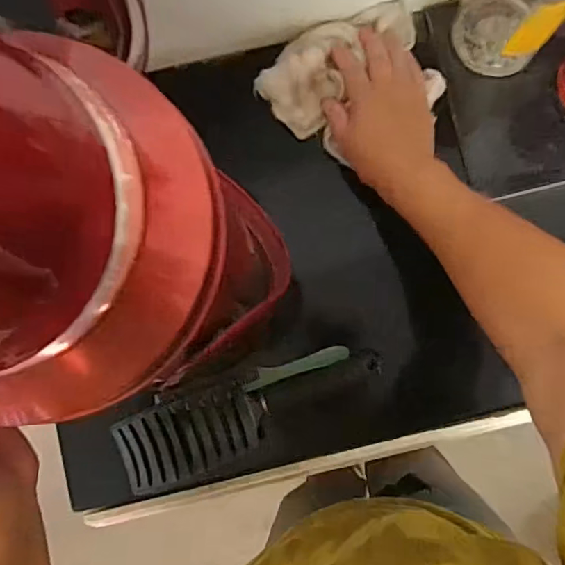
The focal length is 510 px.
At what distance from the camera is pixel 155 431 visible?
17.90 inches

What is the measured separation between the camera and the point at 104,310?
6.86 inches

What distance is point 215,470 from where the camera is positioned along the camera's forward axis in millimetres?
452

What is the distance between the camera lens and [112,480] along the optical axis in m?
0.502

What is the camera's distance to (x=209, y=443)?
0.456 metres

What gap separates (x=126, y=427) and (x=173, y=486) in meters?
0.067

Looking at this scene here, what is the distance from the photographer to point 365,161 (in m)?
0.458

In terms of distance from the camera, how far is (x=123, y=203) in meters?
0.174

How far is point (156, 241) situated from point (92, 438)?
38.5 centimetres

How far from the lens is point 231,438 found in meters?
0.458

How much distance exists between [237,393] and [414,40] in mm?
380

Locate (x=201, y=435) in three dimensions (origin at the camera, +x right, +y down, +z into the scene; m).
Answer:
(-0.068, 0.137, 0.456)

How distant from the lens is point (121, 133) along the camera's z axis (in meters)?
0.179

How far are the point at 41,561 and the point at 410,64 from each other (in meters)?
0.498

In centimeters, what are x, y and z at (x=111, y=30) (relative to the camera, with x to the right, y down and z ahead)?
(-10.2, -15.4, 33.4)

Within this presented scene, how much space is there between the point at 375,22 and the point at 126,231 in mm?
424

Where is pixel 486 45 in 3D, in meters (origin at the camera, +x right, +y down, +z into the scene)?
(0.195, -0.223, 0.473)

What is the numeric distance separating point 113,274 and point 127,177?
1.27 inches
